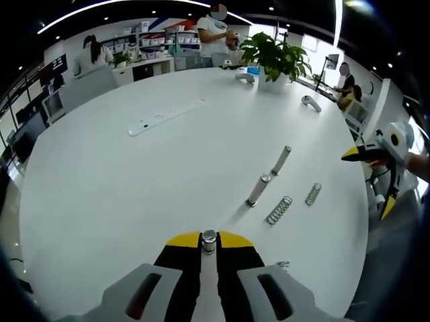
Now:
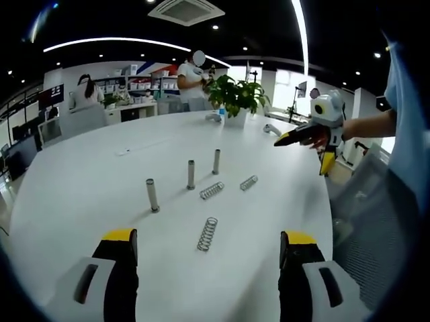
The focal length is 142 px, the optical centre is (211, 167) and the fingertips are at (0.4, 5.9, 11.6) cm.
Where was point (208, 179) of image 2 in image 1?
[268, 185]
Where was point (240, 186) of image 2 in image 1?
[305, 200]
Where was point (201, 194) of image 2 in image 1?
[268, 218]
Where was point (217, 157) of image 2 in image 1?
[284, 156]
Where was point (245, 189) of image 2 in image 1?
[312, 204]
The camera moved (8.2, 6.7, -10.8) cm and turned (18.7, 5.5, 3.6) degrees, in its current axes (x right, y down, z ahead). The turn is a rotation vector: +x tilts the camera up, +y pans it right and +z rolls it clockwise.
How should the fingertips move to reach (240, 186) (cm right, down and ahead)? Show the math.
Same point in image 1: (305, 200)
Lens distortion: too large to triangulate
Depth ≈ 28.6 cm
Right of the camera = (x - centre x) * depth / focal length = (240 - 211) * 28.6 / 142 = 5.8 cm
Down from the camera = (y - centre y) * depth / focal length = (186 - 167) * 28.6 / 142 = 3.8 cm
From the fingertips = (right, down, depth) - fingertips = (5.8, 3.8, 28.6) - (0.4, 5.9, 11.6) = (5.4, -2.1, 17.0) cm
Between the fingers? no
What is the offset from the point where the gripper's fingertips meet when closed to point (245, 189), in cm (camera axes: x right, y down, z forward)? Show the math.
Same point in image 1: (312, 204)
Lens distortion: too large to triangulate
Depth ≈ 28.6 cm
Right of the camera ≈ 7.0 cm
Down from the camera ≈ 4.6 cm
From the fingertips = (right, down, depth) - fingertips = (7.0, 4.6, 28.6) - (0.4, 5.9, 11.6) = (6.6, -1.3, 17.0) cm
Between the fingers? no
